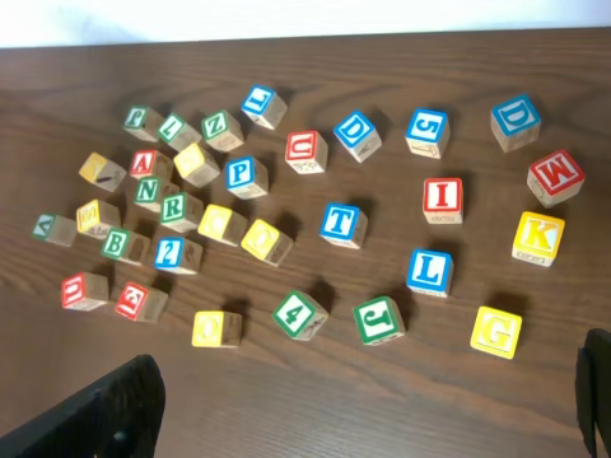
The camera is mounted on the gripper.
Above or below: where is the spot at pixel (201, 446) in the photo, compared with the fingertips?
below
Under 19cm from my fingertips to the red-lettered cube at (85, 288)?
no
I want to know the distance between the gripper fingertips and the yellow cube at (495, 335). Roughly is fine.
0.22m
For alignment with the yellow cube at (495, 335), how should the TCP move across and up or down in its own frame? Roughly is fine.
right: 0.10m, down: 0.12m
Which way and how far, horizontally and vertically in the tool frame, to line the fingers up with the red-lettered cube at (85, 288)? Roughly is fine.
left: 0.28m, down: 0.16m
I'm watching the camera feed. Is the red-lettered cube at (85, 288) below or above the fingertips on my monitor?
above
